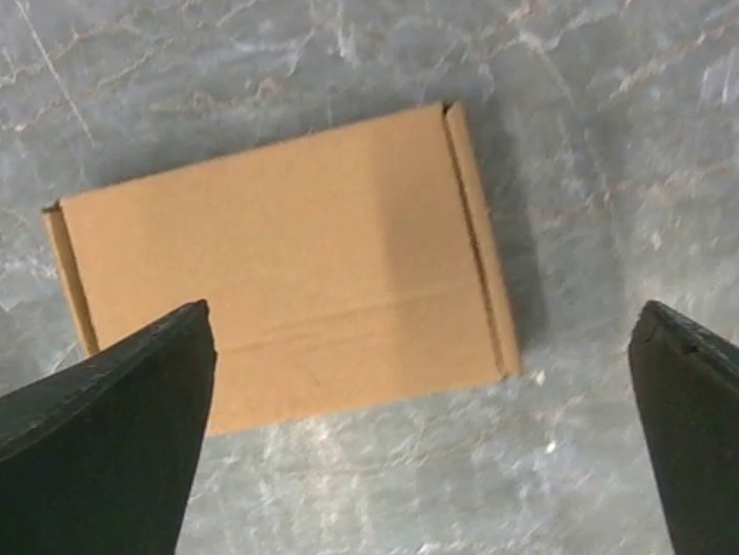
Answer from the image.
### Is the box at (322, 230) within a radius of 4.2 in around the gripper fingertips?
Yes

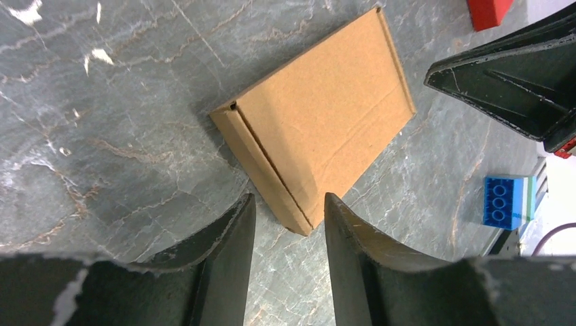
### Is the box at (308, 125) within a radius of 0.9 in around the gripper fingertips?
No

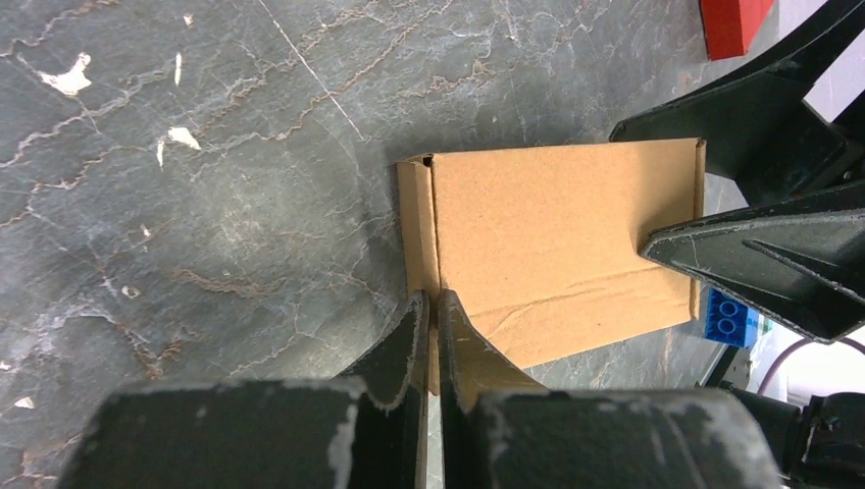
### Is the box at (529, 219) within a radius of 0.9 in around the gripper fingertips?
No

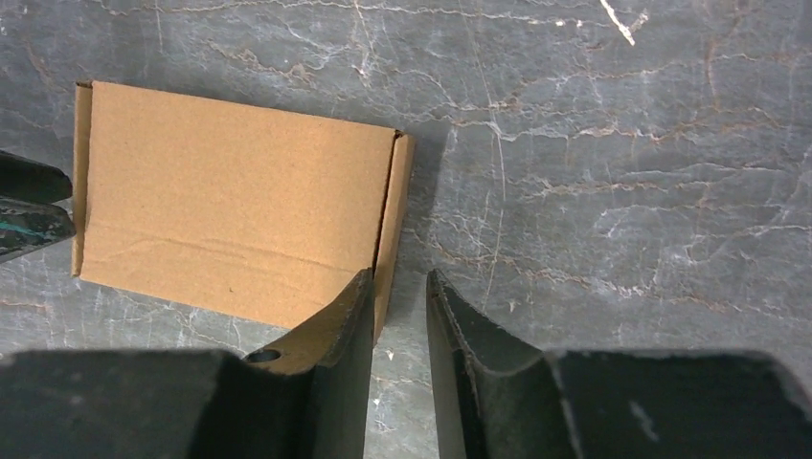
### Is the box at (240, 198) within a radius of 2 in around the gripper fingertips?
No

